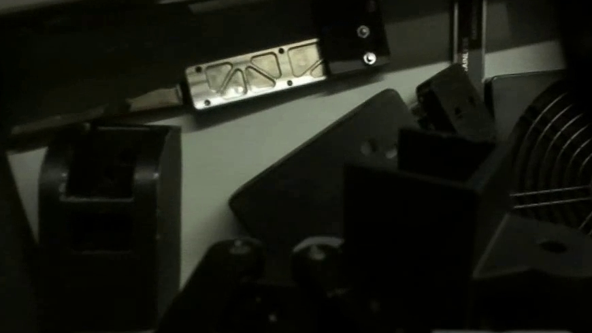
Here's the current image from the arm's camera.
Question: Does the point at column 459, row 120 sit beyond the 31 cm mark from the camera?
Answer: No

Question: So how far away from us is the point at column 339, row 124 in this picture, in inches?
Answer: 8.5 in

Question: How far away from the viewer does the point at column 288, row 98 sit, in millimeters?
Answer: 237 mm

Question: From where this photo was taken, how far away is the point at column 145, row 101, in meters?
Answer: 0.239 m

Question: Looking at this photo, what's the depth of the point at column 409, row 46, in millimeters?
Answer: 234 mm

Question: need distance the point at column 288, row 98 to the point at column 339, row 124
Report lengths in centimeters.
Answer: 3.3 cm

